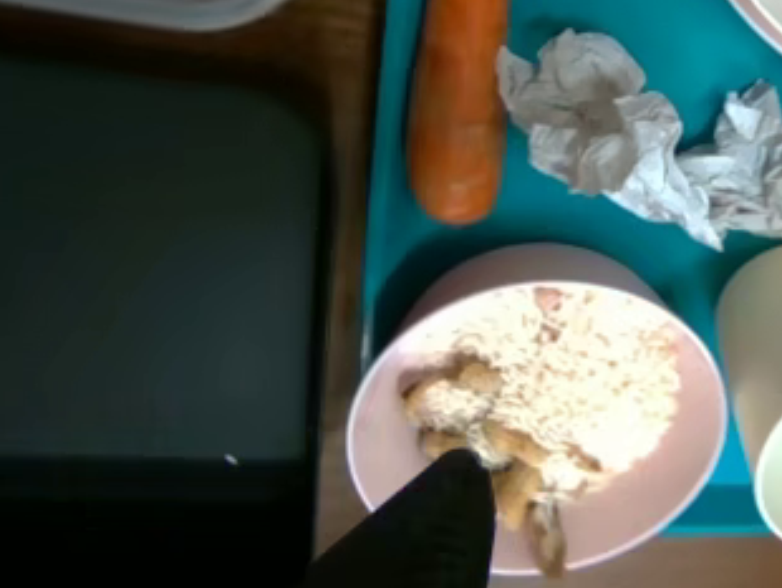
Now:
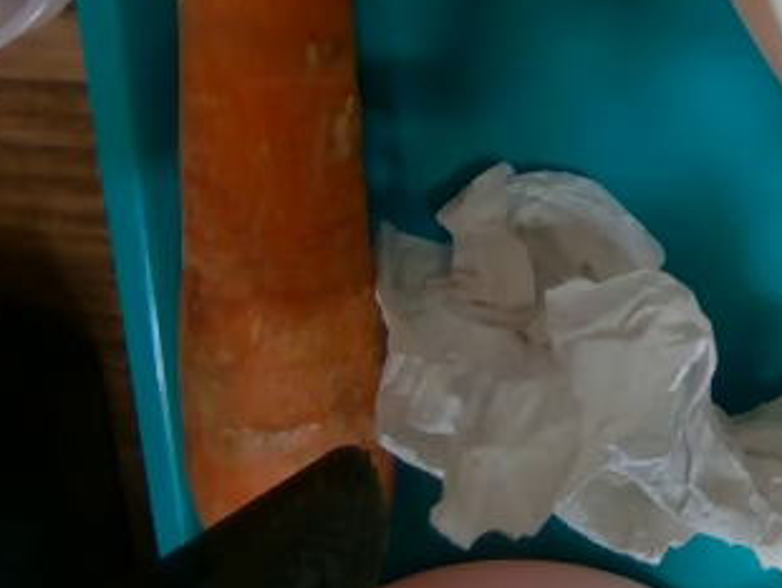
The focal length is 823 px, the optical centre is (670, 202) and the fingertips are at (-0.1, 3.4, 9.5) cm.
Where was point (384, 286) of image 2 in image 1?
[504, 85]
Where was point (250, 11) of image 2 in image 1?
out of view
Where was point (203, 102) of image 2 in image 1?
out of view
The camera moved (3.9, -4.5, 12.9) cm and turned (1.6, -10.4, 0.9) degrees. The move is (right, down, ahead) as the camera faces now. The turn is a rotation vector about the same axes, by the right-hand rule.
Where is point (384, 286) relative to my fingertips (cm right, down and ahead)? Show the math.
Same point in image 1: (504, 85)
Lens distortion: small
Without the rotation = (504, 85) rotated by (-1.6, 10.4, -0.9) degrees = (654, 112)
Shift in x = 654 - 384 = 270 px
Pixels from centre = 654 - 670 = -16 px
Depth = (focal length · move right - pixels from centre · move ahead) / shift = (823 · 3.9 - (-16) · 12.9) / 270 = (3209.7 - (-206.4)) / 270 = 3416.1 / 270 = 12.7 cm
Right of the camera = (x - centre x) · depth / focal length = (384 - 670) · 12.7 / 823 = -4.4 cm
Down from the camera = (y - centre y) · depth / focal length = (286 - 202) · 12.7 / 823 = 1.3 cm
Offset = (right, down, depth) - fingertips = (-4.4, 1.3, 12.7) - (-0.1, 3.4, 9.5) = (-4.3, -2.1, 3.2) cm
Between the fingers? no
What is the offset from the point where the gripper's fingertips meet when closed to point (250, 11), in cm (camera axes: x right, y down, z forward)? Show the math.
Same point in image 1: out of view, so can't triangulate
Depth ≈ 9.5 cm
Right of the camera = (x - centre x) · depth / focal length = (250 - 670) · 9.5 / 823 = -4.8 cm
Down from the camera = (y - centre y) · depth / focal length = (11 - 202) · 9.5 / 823 = -2.2 cm
Offset = (right, down, depth) - fingertips = (-4.8, -2.2, 9.5) - (-0.1, 3.4, 9.5) = (-4.7, -5.6, 0.0) cm
Between the fingers? no
